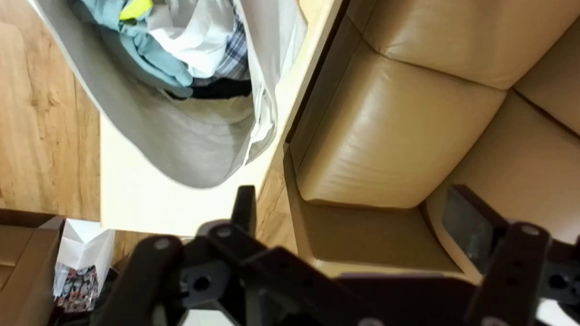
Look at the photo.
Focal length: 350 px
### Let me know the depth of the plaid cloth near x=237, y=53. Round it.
about 64 centimetres

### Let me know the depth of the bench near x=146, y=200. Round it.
about 114 centimetres

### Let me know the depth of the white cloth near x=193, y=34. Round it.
about 47 centimetres

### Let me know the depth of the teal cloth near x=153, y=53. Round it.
about 56 centimetres

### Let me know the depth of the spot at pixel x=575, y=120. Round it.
about 96 centimetres

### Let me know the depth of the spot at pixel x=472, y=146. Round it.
about 122 centimetres

